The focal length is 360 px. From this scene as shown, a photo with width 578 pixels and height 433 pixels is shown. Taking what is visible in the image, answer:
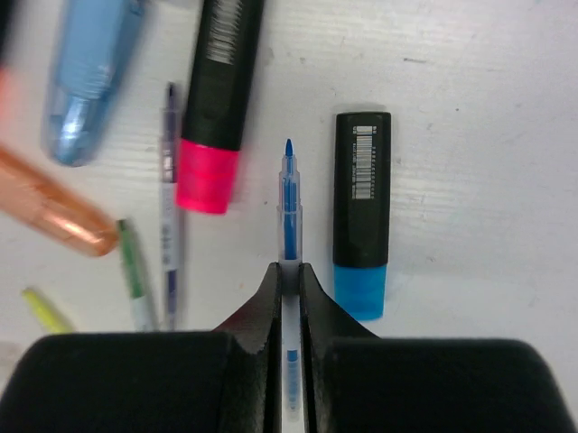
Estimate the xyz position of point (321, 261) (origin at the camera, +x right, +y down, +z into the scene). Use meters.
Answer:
(0.013, 0.021, 0.192)

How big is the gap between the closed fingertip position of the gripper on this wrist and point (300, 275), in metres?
0.021

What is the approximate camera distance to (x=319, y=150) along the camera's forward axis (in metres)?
0.170

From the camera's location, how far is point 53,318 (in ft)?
0.692

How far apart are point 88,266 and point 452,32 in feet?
0.715

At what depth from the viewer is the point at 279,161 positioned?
0.172 m

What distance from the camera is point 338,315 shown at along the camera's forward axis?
0.089 m

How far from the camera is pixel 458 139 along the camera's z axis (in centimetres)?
16.5

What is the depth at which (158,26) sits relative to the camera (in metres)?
0.152

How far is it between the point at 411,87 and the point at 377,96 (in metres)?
0.015

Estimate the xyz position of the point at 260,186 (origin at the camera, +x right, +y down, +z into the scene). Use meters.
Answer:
(-0.018, -0.018, 0.177)

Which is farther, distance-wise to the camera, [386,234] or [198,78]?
[386,234]

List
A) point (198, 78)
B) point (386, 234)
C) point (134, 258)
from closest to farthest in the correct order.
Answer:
1. point (198, 78)
2. point (386, 234)
3. point (134, 258)

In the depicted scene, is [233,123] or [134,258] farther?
[134,258]

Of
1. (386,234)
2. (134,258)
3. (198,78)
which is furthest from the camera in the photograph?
(134,258)

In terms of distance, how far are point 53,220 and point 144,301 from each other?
63mm

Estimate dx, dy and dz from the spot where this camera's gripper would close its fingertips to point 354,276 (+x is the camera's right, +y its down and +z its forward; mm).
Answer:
(30, 9, 26)

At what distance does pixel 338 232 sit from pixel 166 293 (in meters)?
0.103

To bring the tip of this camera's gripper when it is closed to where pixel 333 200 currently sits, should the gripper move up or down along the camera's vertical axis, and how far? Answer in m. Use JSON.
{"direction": "up", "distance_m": 0.029}

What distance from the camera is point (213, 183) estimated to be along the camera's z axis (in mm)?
161

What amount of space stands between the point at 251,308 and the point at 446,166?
4.83 inches

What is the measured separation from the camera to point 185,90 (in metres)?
0.161

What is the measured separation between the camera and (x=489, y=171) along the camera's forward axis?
17.0cm

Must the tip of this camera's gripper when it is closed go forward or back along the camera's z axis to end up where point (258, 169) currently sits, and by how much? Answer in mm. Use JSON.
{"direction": "forward", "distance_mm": 25}

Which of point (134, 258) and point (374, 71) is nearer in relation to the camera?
point (374, 71)

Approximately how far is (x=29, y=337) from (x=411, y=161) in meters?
0.251

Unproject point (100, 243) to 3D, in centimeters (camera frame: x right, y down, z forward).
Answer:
(-10.1, 1.1, 18.3)
